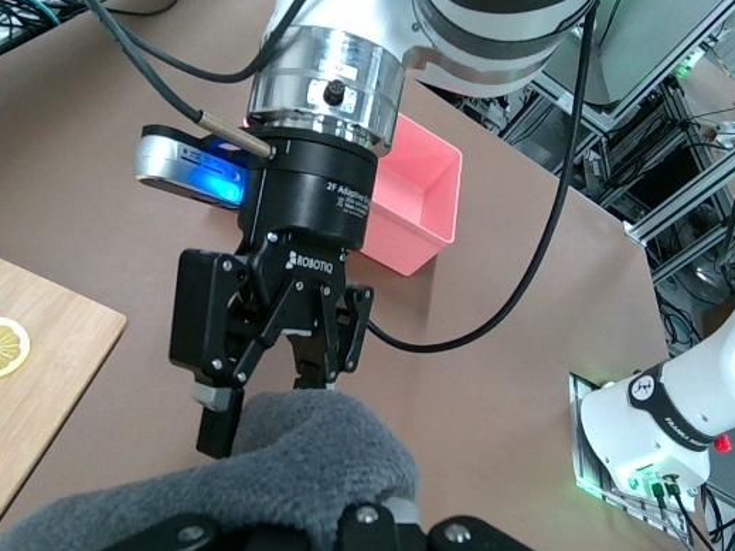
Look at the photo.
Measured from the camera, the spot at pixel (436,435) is 0.70 m away.
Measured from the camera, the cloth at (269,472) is 0.12 m away.
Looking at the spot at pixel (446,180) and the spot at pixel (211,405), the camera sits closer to the spot at pixel (211,405).
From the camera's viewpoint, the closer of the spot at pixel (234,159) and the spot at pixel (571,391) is the spot at pixel (234,159).
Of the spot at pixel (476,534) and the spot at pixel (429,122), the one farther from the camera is the spot at pixel (429,122).
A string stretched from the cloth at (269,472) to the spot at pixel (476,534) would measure 0.05 m.
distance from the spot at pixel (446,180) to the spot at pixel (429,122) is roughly 0.29 m
